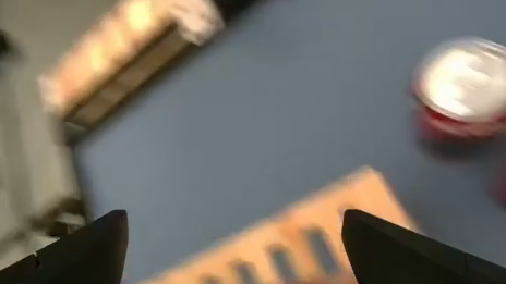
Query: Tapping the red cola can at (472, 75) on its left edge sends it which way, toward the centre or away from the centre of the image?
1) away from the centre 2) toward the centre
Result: 1)
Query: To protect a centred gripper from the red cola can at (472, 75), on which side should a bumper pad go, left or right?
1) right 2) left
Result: 1)
